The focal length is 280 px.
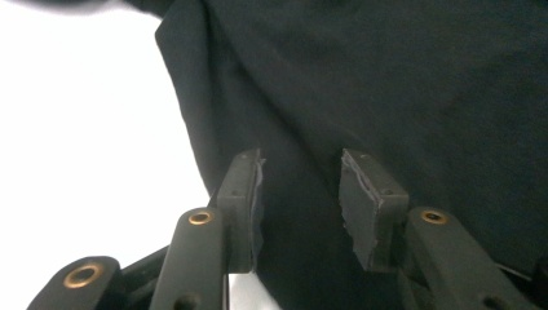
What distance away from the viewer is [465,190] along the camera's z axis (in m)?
0.138

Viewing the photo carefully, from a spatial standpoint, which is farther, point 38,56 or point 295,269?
point 38,56

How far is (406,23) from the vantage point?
0.577 feet

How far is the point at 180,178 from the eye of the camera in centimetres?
12.9

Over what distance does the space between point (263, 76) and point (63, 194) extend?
0.382 feet

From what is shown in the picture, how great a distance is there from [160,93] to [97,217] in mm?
67

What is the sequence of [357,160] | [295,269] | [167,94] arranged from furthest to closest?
[167,94] > [295,269] > [357,160]

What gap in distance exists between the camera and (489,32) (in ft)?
0.583

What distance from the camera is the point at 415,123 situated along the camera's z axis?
0.158 meters

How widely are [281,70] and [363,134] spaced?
6.0 centimetres

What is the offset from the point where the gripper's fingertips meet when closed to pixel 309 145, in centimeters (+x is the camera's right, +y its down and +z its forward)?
(0.7, -1.1, 2.8)

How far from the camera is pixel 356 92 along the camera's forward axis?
0.531ft

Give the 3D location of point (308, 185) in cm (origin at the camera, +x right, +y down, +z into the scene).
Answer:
(1.7, 1.5, 13.6)

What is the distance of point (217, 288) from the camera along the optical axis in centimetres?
5.2

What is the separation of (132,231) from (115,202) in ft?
0.055

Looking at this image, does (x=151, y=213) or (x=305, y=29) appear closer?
(x=151, y=213)

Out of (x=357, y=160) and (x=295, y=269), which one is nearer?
(x=357, y=160)

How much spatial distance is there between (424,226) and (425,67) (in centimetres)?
13.5

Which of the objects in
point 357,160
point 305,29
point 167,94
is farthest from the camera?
point 305,29

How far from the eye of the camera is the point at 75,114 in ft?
0.466

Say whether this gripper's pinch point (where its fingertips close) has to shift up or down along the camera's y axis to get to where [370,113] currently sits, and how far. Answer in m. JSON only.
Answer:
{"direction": "up", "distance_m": 0.030}

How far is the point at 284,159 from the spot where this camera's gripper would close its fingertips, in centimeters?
2.9

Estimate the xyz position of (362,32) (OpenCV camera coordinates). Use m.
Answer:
(0.055, -0.075, 0.172)

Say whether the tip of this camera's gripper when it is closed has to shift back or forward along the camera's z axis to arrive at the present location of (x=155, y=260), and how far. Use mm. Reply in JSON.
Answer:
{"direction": "back", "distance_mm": 45}

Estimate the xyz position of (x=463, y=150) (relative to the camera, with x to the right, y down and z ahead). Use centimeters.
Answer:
(10.1, -0.2, 14.8)

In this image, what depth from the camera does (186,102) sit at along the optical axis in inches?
5.69
